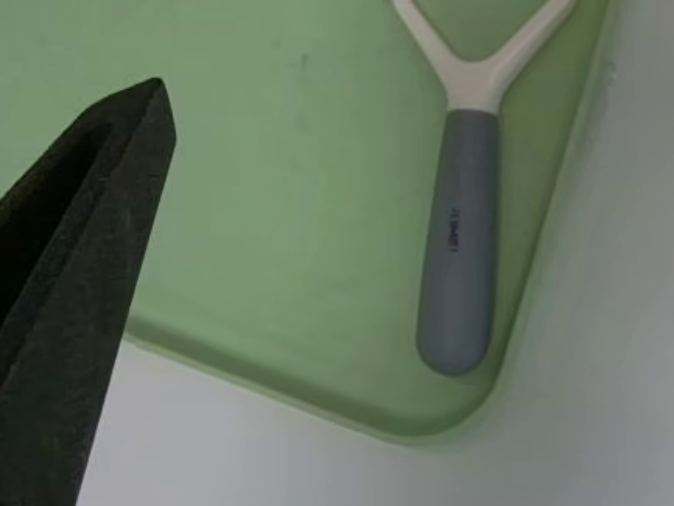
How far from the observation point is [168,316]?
0.382 m

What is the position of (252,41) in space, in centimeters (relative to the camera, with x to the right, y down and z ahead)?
(-3.0, -7.9, 37.8)

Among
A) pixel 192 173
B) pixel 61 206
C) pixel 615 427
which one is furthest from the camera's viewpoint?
pixel 192 173

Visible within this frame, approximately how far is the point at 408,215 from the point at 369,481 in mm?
90

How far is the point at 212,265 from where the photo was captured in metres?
0.376

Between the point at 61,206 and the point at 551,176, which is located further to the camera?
the point at 551,176

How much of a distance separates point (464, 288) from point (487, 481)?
6.4cm

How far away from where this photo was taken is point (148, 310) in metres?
0.385

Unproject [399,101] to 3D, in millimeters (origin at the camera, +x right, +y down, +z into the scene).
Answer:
(23, -53, 353)

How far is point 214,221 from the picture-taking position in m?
0.377

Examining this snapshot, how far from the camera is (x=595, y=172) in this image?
12.84 inches

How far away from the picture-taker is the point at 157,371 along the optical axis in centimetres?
38.4

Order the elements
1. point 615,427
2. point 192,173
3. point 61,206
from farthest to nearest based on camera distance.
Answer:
point 192,173 > point 615,427 > point 61,206

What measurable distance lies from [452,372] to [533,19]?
4.73 inches

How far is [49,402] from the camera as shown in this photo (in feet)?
0.308

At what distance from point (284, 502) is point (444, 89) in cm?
15.2

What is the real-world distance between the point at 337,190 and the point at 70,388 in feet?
0.862

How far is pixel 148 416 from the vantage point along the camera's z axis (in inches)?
15.10

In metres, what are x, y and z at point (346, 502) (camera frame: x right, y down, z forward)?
(0.005, 0.083, 0.351)

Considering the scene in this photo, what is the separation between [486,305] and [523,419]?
40 millimetres

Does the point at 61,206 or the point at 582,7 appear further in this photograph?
the point at 582,7

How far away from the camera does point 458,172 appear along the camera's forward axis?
0.326 m
